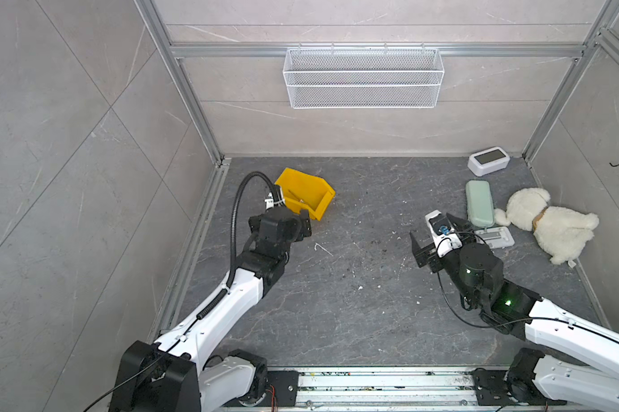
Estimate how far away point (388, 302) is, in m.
0.89
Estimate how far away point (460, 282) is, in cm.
62.6
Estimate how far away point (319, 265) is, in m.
0.95
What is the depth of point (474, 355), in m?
0.80
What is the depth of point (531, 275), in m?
0.94
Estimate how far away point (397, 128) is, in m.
1.18
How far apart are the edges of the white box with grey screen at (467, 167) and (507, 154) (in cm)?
15.6
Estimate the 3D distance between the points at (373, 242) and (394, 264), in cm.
9.1
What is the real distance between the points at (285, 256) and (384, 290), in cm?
35.4
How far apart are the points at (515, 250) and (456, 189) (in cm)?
27.0
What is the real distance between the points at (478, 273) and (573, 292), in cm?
54.7
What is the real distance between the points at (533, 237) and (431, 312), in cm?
40.5
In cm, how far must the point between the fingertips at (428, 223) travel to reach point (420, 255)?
9.9
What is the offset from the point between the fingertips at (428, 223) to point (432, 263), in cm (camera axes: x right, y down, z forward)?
-1.1, 7.4, -8.0
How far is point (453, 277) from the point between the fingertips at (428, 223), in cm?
15.0
